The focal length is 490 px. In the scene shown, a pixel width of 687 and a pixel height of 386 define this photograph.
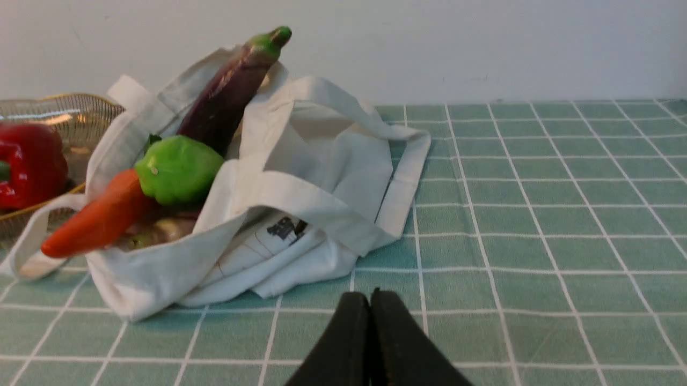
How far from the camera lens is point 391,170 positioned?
0.445 meters

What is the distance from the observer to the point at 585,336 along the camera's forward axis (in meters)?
0.298

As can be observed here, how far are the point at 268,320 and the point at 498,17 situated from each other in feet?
1.250

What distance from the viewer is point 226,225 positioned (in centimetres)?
28.2

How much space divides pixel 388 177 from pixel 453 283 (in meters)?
0.131

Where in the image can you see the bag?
(321, 161)

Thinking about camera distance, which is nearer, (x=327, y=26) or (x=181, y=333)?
(x=181, y=333)

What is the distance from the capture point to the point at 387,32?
50.5 cm

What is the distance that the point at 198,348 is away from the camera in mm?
296

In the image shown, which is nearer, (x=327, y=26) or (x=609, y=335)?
(x=609, y=335)

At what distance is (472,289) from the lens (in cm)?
33.0

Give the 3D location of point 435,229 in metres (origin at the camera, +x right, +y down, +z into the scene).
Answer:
(0.073, 0.024, 0.381)

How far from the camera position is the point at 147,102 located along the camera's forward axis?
0.383 metres

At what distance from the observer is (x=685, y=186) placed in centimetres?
42.3

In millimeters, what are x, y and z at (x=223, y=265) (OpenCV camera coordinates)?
(-74, 42, 305)

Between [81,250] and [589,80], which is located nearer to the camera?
[81,250]

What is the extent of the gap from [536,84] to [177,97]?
1.256 feet

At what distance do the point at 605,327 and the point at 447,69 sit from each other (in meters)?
0.322

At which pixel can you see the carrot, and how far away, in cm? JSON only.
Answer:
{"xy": [107, 216], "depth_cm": 29.4}
